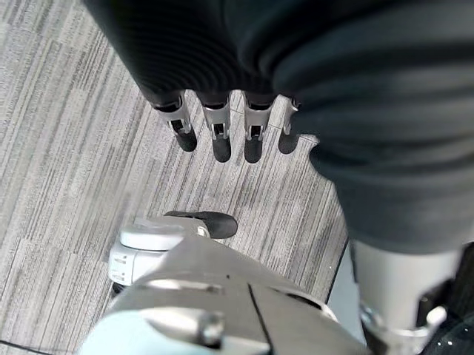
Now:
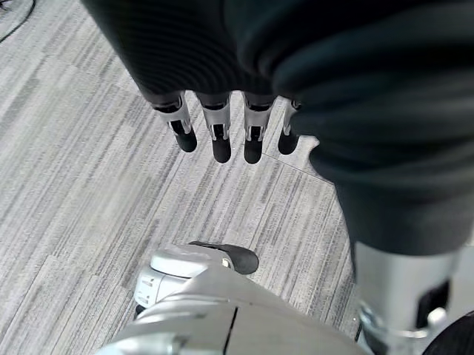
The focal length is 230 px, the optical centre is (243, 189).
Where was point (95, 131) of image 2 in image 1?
[43, 100]
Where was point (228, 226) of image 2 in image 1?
[204, 193]
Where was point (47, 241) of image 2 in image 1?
[16, 225]
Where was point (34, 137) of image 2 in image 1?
out of view
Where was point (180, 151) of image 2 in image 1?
[142, 116]
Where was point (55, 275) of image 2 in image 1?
[33, 257]
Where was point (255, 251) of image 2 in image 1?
[233, 215]
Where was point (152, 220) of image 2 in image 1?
[124, 193]
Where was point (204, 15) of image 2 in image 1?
on the gripper
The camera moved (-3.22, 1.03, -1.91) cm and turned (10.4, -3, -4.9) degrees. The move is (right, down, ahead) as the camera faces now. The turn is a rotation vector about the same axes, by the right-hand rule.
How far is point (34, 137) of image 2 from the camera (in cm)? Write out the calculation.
Match in image 1: out of view, so can't triangulate
Depth by eye ≈ 58.2 cm
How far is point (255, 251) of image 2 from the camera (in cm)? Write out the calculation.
Match in image 1: (233, 215)
Lens distortion: small
Without the rotation = (233, 215) rotated by (-10.4, 3, 4.9) degrees = (241, 258)
Disparity in x = 241 − 255 = -14 px
Pixels from centre = 241 − 243 = -2 px
Depth = (focal length × move right − pixels from centre × move ahead) ÷ disparity = (230 × (-3.22) − (-2) × (-1.91)) ÷ (-14) = (-740.6 − 3.82) ÷ (-14) = -744.42 ÷ (-14) = 53.2 cm
